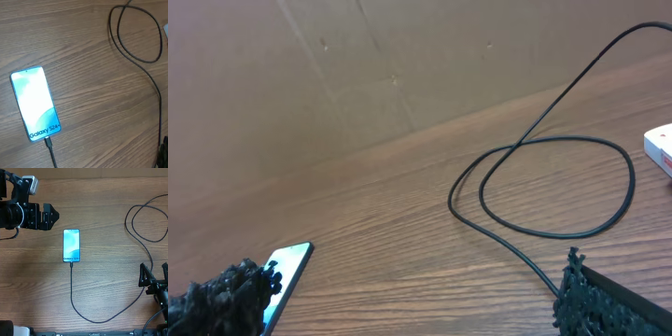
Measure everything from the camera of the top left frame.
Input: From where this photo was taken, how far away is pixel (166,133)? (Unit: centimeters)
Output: 56.3 centimeters
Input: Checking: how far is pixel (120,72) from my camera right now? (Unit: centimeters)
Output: 53.4 centimeters
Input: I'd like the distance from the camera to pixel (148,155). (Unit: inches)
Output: 20.6 inches
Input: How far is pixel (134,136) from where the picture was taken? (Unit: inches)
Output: 20.3 inches
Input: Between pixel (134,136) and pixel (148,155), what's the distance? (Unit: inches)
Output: 2.6 inches
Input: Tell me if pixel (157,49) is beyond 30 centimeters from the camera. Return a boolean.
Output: true
